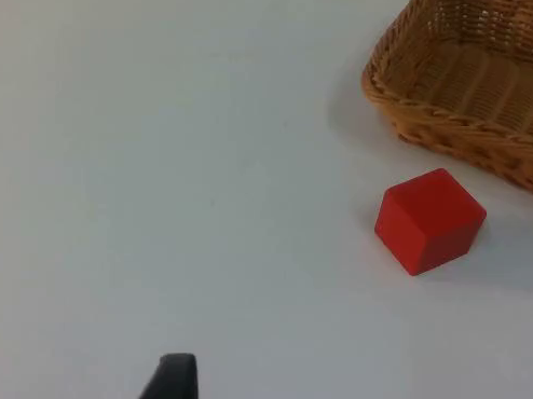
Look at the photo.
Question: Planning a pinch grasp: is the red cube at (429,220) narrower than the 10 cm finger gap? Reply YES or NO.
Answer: YES

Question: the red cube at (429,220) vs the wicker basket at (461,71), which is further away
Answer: The wicker basket sits farther back.

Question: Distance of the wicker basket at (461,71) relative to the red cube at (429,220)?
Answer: Around 216 mm.

